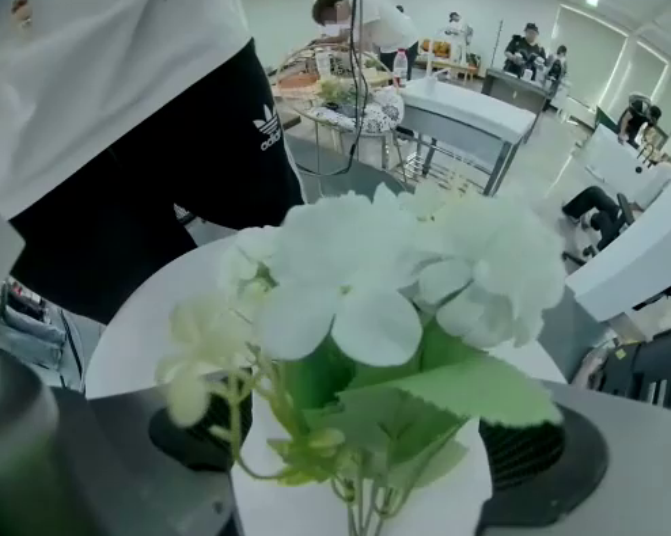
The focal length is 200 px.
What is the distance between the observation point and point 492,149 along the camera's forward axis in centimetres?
60.8

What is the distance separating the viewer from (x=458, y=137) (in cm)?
67.2

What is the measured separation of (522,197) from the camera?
1271 millimetres

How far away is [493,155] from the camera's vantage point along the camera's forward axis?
0.620 m

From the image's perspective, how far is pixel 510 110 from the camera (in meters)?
0.611

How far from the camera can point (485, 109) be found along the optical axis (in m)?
0.592

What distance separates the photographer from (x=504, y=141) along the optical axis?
1.804 feet

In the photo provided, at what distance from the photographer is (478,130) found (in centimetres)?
59.4

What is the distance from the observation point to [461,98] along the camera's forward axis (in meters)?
0.651
